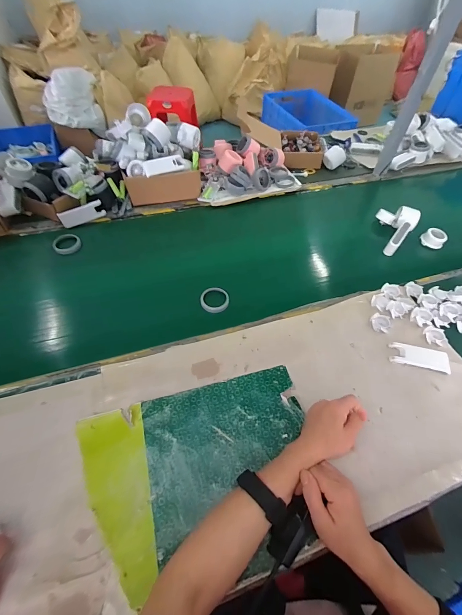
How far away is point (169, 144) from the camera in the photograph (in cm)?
75.9

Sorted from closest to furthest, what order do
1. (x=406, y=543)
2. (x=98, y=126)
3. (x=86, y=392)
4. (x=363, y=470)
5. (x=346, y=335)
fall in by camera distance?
(x=363, y=470) < (x=86, y=392) < (x=346, y=335) < (x=406, y=543) < (x=98, y=126)

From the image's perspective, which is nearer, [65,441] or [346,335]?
[65,441]

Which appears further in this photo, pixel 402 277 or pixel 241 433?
pixel 402 277

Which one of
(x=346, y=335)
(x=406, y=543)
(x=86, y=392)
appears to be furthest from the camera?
(x=406, y=543)

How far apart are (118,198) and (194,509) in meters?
0.72

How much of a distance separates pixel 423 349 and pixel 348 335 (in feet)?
0.44

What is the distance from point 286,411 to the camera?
0.48 m

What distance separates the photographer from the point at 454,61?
110.7cm

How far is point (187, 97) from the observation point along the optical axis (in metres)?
1.96

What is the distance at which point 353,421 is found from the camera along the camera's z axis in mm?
422

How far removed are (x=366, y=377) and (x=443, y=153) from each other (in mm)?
946

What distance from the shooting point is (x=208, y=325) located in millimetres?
939

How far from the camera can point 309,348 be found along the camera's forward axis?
0.54m

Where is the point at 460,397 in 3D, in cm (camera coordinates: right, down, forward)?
(39.3, 15.4, 49.6)

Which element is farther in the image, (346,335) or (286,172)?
(286,172)

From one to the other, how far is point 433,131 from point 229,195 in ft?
2.47

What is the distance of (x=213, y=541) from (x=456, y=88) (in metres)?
1.69

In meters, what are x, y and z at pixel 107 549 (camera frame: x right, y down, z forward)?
(-0.149, 0.293, 0.368)

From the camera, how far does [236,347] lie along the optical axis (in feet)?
1.74

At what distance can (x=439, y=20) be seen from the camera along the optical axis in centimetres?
63.6

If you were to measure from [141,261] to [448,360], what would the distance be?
72.1 centimetres

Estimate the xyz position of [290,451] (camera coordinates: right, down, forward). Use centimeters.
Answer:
(8.0, 19.3, 39.8)
